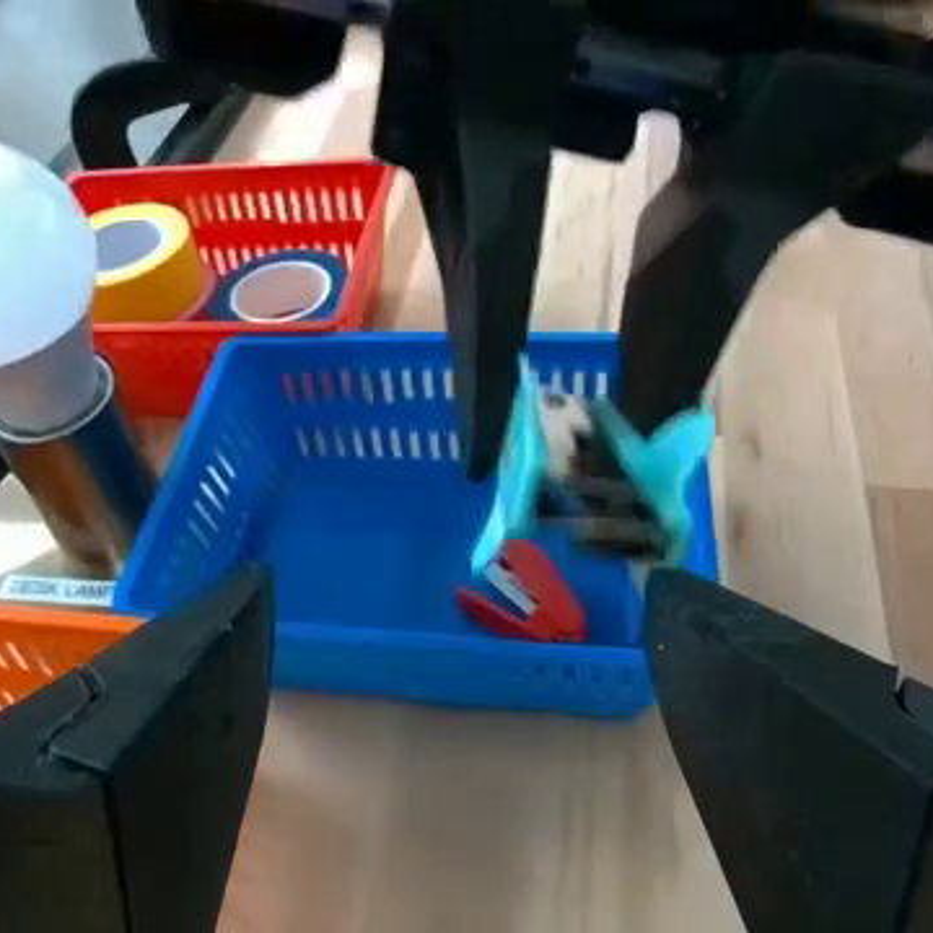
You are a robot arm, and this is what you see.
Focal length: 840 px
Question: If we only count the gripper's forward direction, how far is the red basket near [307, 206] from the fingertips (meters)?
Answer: Something like 0.297 m.

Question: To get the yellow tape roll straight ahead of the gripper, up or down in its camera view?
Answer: Move the hand up.

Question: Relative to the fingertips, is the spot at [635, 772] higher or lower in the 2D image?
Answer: The spot at [635, 772] is lower in the 2D image.

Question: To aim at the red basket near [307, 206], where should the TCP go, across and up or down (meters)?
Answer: 0.048 m left and 0.040 m up.

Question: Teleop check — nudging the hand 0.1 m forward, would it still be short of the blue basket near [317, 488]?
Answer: Yes.

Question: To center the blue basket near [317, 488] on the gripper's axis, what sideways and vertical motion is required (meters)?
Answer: Move 0.038 m left and 0.056 m down.

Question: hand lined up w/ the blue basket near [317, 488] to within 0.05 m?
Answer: No.

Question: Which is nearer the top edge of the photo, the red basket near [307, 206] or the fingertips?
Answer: The red basket near [307, 206] is closer to the top edge than the fingertips.

